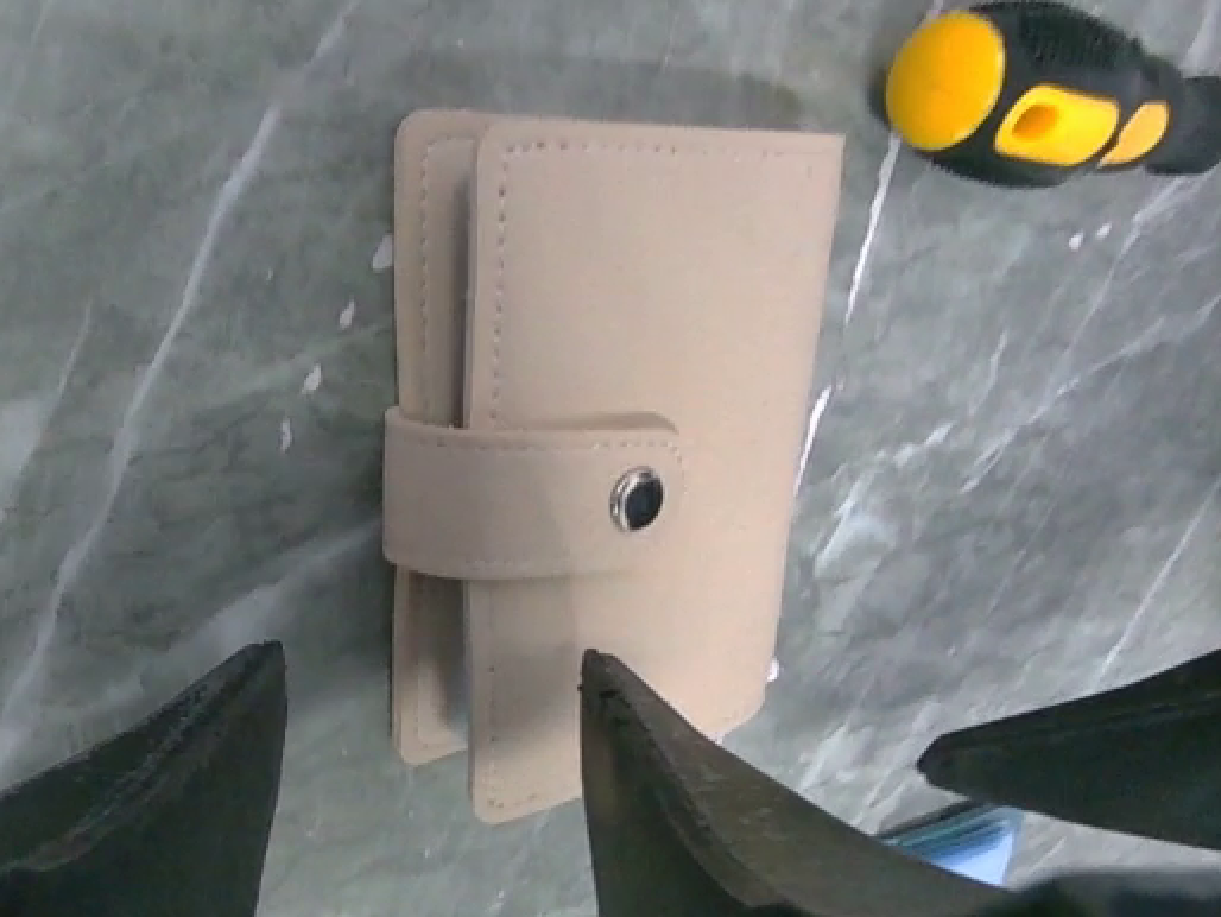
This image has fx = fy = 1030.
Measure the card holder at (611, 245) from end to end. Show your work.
Actual size ≈ 10.4 cm
Endpoints: (577, 798), (620, 124)
Size in pixels = √((620 − 577)² + (798 − 124)²) = 675 px
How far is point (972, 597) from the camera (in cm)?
25.6
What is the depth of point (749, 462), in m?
0.173
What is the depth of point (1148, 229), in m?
0.245
